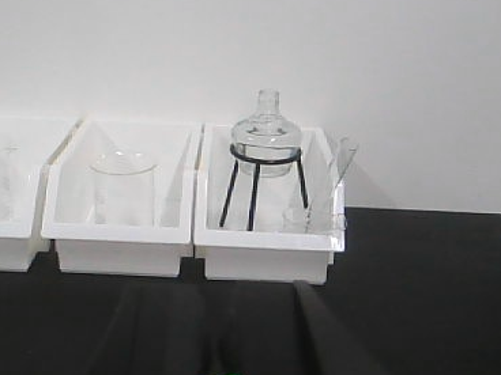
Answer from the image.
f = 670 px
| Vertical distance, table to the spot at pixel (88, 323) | 0mm. |
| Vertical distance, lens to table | 372mm. |
